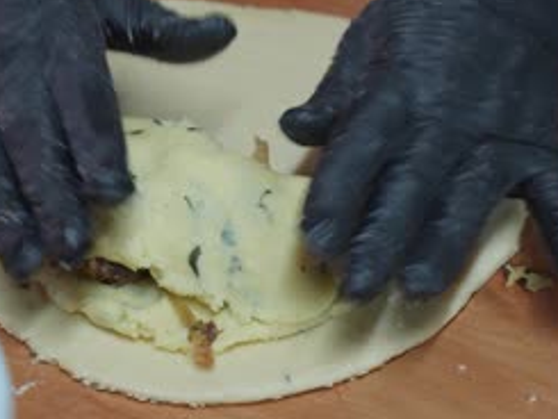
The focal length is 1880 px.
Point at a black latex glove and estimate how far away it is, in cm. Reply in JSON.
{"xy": [454, 96], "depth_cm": 83.9}
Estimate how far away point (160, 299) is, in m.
0.847
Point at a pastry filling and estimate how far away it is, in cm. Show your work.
Position in the image: (197, 251)
Opposite edges: (44, 269), (331, 278)
Size in pixels = sqrt((331 - 44)^2 + (278 - 269)^2) = 287 px
Real size ≈ 12.8 cm
Distance from the camera = focal length * real size / size in pixels = 1880 * 12.8 / 287 = 83.8 cm
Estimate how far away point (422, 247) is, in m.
0.811
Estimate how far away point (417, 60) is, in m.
0.845
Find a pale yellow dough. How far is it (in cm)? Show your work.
Position in the image: (260, 242)
Opposite edges: (74, 374), (342, 28)
Size in pixels = sqrt((342 - 74)^2 + (374 - 28)^2) = 438 px
Real size ≈ 19.7 cm
Distance from the camera = focal length * real size / size in pixels = 1880 * 19.7 / 438 = 84.6 cm
